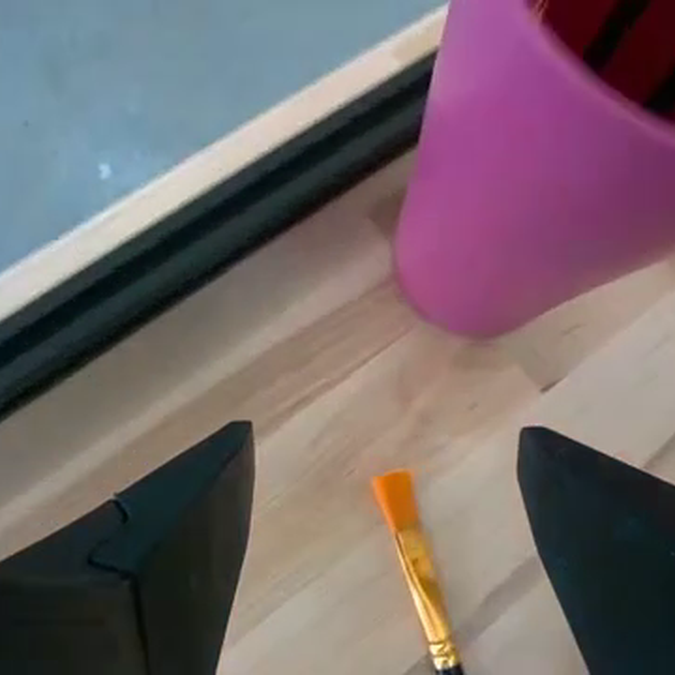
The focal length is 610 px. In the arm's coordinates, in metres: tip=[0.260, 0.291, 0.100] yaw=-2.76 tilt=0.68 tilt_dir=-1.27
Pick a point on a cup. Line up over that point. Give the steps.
Cup: pixel (610, 139)
Where the gripper would land: (350, 492)
Gap right in the picture ~ 0.029 m
Gap up in the picture ~ 0.039 m
Picture right, in the arm's axes = (cos(yaw), sin(yaw)) = (cos(-2.76), sin(-2.76)) = (-0.928, -0.372)
Picture up, in the arm's axes = (-sin(yaw), cos(yaw)) = (0.372, -0.928)
Move = gap right * picture right + gap up * picture up = 0.029 * (-0.928, -0.372) + 0.039 * (0.372, -0.928) = (-0.012, -0.047) m
Target = tip + move = (0.260, 0.291) + (-0.012, -0.047) = (0.248, 0.244) m
Length of the move = sqrt((-0.012)**2 + (-0.047)**2) = 0.049 m
Lined up before moving (within 0.02 m)? 0.049 >= 0.02, so no
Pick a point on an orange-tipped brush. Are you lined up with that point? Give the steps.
Orange-tipped brush: pixel (411, 567)
Where the gripper would land: (350, 492)
Gap right in the picture ~ 0.018 m
Gap up in the picture ~ -0.022 m
Picture right, in the arm's axes = (cos(yaw), sin(yaw)) = (cos(-2.76), sin(-2.76)) = (-0.928, -0.372)
Picture up, in the arm's axes = (-sin(yaw), cos(yaw)) = (0.372, -0.928)
Move = gap right * picture right + gap up * picture up = 0.018 * (-0.928, -0.372) + (-0.022) * (0.372, -0.928) = (-0.025, 0.014) m
Target = tip + move = (0.260, 0.291) + (-0.025, 0.014) = (0.235, 0.305) m
Length of the move = sqrt((-0.025)**2 + 0.014**2) = 0.029 m
Lined up (within 0.02 m)? 0.029 >= 0.02, so no
